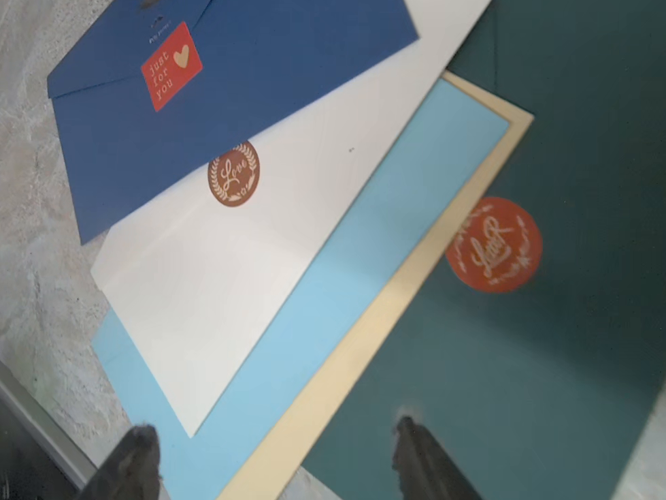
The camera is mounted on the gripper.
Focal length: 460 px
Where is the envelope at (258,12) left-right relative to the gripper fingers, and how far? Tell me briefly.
From here, 9 mm to the left.

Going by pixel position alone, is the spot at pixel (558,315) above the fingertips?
Yes.

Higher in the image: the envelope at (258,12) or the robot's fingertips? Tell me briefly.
In the image, the envelope at (258,12) appears higher than the robot's fingertips.

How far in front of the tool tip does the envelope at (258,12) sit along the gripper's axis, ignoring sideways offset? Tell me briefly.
165 mm ahead.

